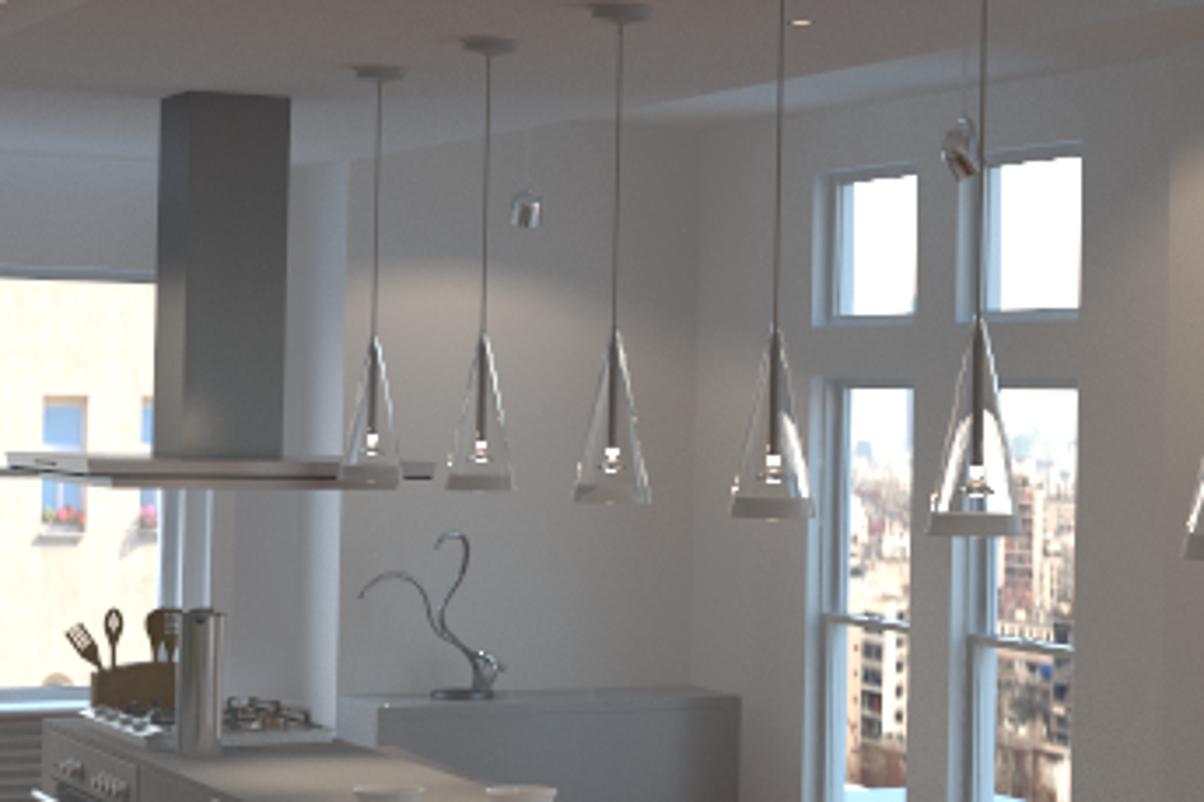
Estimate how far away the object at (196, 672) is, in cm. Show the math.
Edge pixels: (200, 607), (197, 756)
True size ≈ 37.3 cm
Size in the image = √((200 - 197)² + (756 - 607)²) = 149 px
Focal length ≈ 3100 px
Distance from the camera = focal length · true size / size in the image = 3100 · 37.3 / 149 = 776.0 cm
